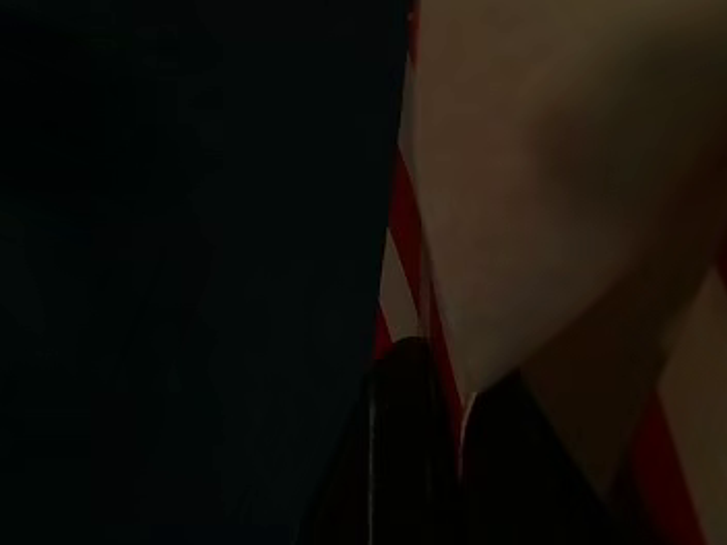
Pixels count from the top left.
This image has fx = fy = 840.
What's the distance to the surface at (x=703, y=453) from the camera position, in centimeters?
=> 7.8cm
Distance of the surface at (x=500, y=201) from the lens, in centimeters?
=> 7.6cm
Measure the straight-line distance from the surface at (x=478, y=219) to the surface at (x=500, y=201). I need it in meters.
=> 0.003m
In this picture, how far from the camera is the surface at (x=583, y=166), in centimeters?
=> 7.2cm
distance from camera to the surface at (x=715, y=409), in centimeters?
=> 7.7cm
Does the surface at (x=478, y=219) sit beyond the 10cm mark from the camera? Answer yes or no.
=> no
